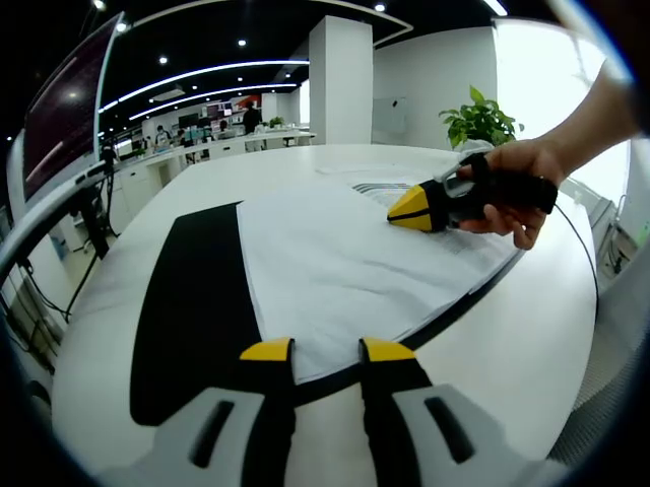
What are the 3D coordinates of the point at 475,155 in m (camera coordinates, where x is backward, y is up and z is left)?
(-0.174, 0.094, -0.159)

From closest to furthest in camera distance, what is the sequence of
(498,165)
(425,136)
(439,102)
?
(498,165) < (439,102) < (425,136)

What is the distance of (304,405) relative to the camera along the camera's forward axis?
3.54 inches

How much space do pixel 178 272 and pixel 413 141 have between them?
3.287m

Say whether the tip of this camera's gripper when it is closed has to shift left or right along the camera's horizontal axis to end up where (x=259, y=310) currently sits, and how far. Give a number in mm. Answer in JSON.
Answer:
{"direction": "left", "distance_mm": 53}

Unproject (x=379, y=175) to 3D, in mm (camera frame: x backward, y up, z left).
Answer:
(-471, 160, -121)

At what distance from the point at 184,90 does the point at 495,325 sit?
23.124ft

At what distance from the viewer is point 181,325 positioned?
12.8cm

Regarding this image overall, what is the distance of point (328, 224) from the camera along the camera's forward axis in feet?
0.815

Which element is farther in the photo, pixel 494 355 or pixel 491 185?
pixel 491 185

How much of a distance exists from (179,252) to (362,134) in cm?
308.4

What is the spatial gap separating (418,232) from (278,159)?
0.584 metres

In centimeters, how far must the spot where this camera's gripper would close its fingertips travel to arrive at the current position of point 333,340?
0.9

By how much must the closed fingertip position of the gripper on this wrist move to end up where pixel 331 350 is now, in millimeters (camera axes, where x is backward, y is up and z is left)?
(-3, -6, 1)

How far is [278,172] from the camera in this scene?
0.499 metres

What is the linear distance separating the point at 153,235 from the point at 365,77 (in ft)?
10.434

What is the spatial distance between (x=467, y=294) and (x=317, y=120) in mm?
3060

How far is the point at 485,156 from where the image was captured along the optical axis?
0.171m

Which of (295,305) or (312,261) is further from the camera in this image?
(312,261)

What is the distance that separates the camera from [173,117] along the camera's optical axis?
4393 millimetres

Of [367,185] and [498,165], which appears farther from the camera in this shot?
[367,185]

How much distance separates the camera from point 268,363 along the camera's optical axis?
3.29 inches

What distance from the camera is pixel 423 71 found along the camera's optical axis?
211.7 centimetres

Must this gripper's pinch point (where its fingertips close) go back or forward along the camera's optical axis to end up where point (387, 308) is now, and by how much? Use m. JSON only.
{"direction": "forward", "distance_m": 0.028}

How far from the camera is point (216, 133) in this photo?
3420 millimetres

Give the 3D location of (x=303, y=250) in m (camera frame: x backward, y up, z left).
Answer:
(-0.208, -0.006, 0.024)

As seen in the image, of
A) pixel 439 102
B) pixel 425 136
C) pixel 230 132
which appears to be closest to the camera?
pixel 439 102
